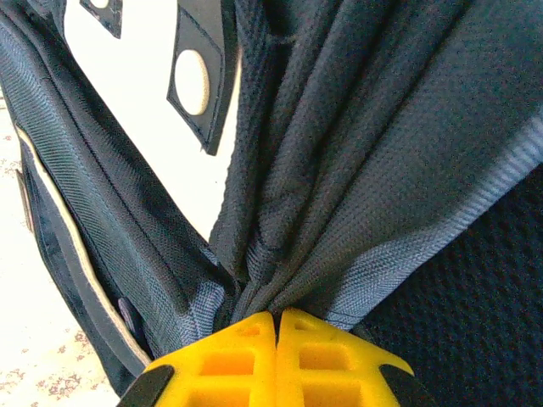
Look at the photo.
Q1. How far does point column 285, row 77 lie from the point of view of this shot? Report lengths in mm. Return JSON.
A1. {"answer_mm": 65}

Q2. Point column 365, row 373 from point column 403, row 97, distance? Report lengths in mm. Return JSON.
A2. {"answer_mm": 51}

Q3. how far away is point column 403, row 97 from the camera in this shot
Report lengths in mm. Return JSON.
A3. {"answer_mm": 61}

Q4. How much distance lies between point column 377, row 368 and point column 257, row 36, point to point? Report lengths in mm. Return JSON.
A4. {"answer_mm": 67}

Q5. In three-dimensional space, how far apart are point column 438, row 203 and point column 285, row 77? Report lengths in mm. Return JSON.
A5. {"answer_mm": 39}

Q6. What's the range from the camera to point column 257, row 36? Report lengths in mm. Return JSON.
A6. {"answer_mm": 63}

Q7. Camera-to-point column 168, row 360 range? Report lengths in mm. Return JSON.
A7. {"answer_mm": 67}

Q8. Estimate the distance from the camera to point column 438, row 203. Report lengths in mm. Return JSON.
A8. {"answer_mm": 65}

